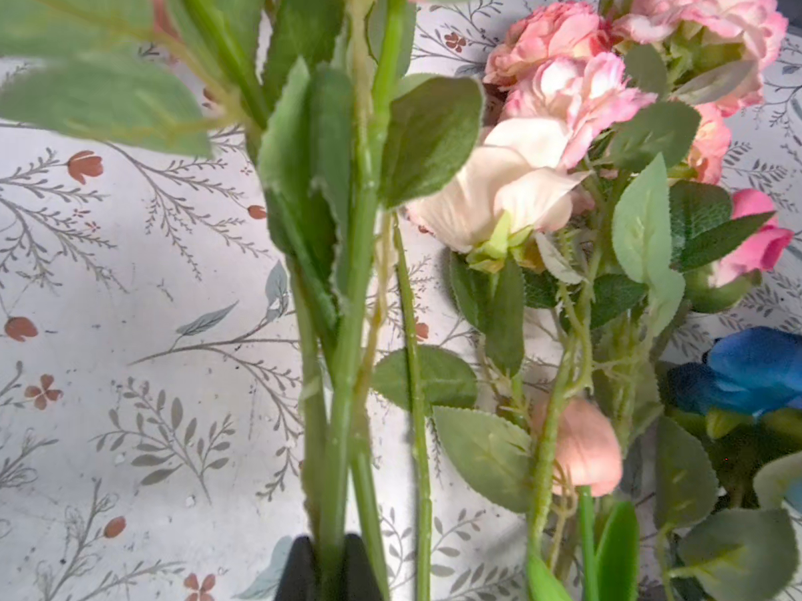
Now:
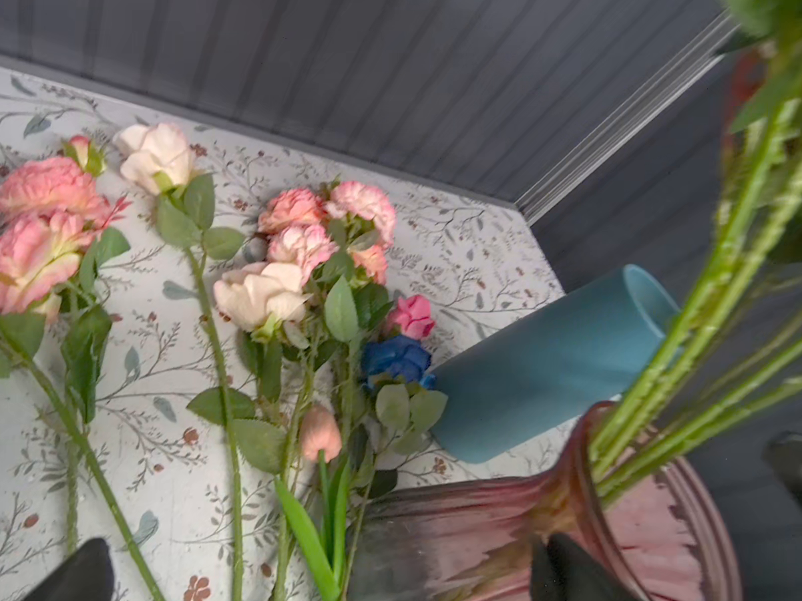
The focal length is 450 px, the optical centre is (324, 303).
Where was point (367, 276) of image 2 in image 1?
[687, 166]
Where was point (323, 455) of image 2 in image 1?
[590, 489]
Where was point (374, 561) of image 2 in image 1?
out of view
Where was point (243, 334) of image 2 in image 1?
[452, 256]
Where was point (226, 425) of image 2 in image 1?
[413, 411]
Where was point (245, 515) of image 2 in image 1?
[436, 566]
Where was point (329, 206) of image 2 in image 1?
[633, 23]
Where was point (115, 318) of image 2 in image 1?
[256, 214]
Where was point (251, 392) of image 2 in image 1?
[464, 353]
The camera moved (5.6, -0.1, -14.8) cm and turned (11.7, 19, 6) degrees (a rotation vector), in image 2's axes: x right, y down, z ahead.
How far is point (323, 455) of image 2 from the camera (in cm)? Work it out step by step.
Same point in image 1: (590, 489)
Lens distortion: small, but non-square pixels can throw off triangulation
Depth by eye ≈ 34.9 cm
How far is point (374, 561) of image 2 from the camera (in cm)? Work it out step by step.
Same point in image 1: out of view, so can't triangulate
Depth by eye ≈ 29.7 cm
